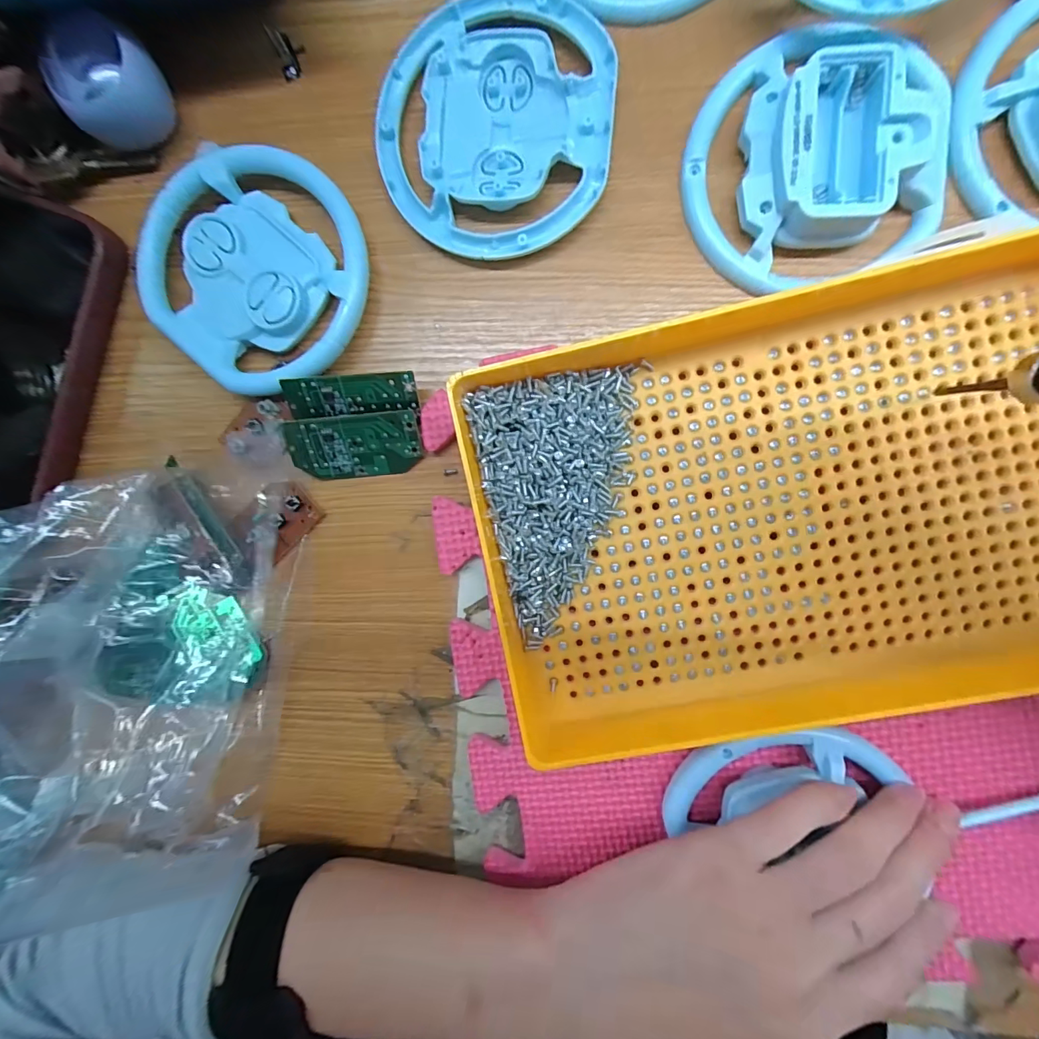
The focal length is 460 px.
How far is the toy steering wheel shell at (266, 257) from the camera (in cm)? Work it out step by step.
Endpoints: (251, 145), (251, 397)
True span: about 11.4 cm
Apparent span = 397 - 145 = 252 px
Depth = focal length * true span / apparent span = 460 * 11.4 / 252 = 20.8 cm
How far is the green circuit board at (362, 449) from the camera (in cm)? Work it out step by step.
Endpoints: (288, 451), (421, 440)
True span: about 6.1 cm
Apparent span = sqrt((421 - 288)^2 + (451 - 440)^2) = 133 px
Depth = focal length * true span / apparent span = 460 * 6.1 / 133 = 21.1 cm
